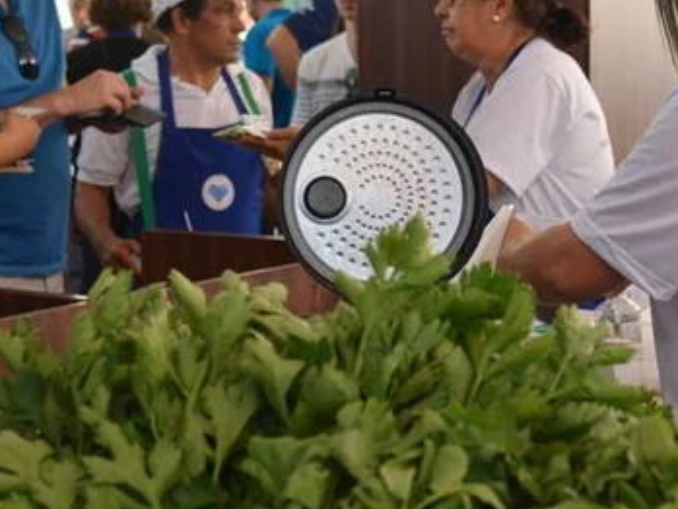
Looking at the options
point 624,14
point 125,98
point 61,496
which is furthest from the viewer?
point 624,14

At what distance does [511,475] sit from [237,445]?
0.15 metres

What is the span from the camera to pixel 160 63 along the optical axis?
3736mm

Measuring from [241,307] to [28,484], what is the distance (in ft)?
0.53

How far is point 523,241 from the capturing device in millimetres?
1803

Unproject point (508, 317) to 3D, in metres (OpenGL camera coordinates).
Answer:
(0.10, -0.04, -0.91)

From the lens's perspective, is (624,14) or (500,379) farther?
(624,14)

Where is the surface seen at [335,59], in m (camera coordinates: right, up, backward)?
(-0.01, 0.60, -4.75)

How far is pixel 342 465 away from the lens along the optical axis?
31.5 inches

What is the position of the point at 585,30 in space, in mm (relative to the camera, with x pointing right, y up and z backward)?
(485, 442, -3044)

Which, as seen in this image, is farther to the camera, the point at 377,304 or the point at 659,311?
the point at 659,311

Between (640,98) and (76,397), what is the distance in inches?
120

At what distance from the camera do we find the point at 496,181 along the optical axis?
8.93ft

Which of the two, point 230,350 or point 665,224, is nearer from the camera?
point 230,350

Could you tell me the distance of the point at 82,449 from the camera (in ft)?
2.92

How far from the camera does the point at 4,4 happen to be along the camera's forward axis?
286cm

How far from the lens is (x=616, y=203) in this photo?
1.71 meters

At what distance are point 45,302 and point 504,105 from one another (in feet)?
3.33

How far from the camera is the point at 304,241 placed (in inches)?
57.7

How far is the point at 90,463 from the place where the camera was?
0.83 metres

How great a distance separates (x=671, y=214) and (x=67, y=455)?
3.18 ft

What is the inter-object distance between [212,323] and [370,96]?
0.63 m

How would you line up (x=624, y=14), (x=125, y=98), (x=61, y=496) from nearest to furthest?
(x=61, y=496) < (x=125, y=98) < (x=624, y=14)
